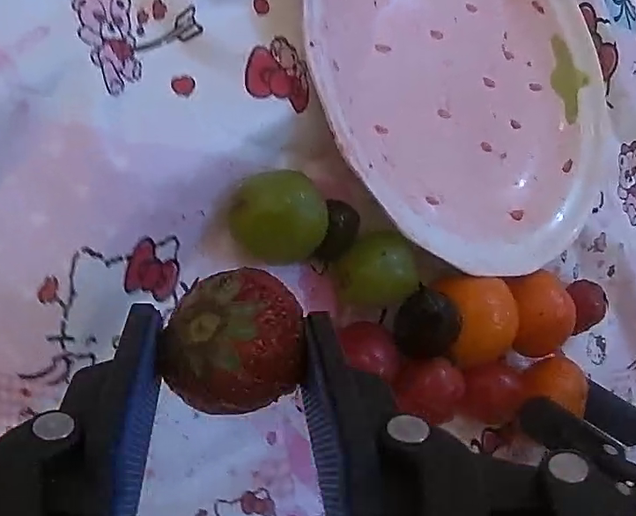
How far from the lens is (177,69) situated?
18.1 cm

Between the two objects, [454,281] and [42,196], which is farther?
[454,281]

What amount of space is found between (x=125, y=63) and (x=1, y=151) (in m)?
0.055

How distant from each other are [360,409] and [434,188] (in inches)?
6.71

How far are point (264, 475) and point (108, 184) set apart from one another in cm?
11.6

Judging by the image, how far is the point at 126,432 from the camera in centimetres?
8.1

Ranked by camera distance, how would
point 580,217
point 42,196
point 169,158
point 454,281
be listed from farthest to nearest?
1. point 580,217
2. point 454,281
3. point 169,158
4. point 42,196

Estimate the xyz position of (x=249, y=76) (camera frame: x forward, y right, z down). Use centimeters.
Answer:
(19.0, -2.4, -6.7)

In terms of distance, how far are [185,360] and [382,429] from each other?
4.4 centimetres

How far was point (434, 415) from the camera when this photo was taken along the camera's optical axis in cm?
20.9

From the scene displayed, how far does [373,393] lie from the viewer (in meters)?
0.096

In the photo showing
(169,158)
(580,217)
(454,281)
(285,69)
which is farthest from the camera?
(580,217)

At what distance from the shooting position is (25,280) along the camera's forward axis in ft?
0.494

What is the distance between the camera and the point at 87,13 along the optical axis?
0.165m

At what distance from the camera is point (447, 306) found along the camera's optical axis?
0.674ft

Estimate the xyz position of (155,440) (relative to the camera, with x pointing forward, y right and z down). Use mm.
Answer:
(171, -53, 63)

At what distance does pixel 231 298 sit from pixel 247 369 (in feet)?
0.050

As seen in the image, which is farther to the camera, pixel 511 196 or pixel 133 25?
pixel 511 196

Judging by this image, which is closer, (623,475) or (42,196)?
(42,196)

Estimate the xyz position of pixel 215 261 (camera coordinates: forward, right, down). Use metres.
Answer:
(0.190, -0.036, 0.002)

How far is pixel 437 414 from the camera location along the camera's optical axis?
20.9 cm

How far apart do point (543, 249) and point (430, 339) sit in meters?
0.087

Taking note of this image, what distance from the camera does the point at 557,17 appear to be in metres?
0.276
